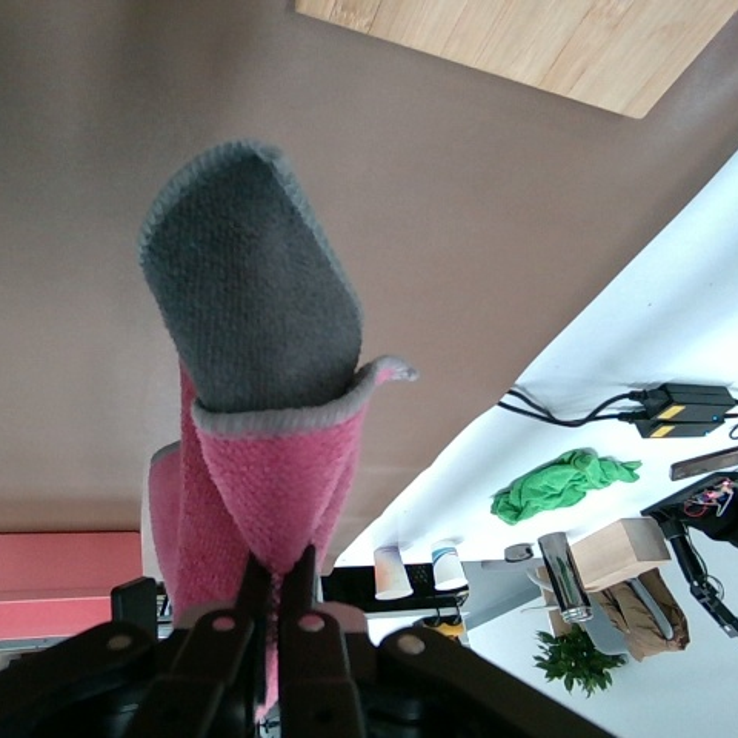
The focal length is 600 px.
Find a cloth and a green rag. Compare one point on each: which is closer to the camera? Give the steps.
Cloth: at (259, 303), depth ≈ 13.5 cm
Green rag: at (555, 485), depth ≈ 94.0 cm
Comparison: 13.5 < 94.0
Closer to the camera: cloth
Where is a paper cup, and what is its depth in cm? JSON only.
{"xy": [388, 565], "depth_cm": 116.8}
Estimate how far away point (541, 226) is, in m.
0.469
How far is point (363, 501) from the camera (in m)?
0.925
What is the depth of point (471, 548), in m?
1.253
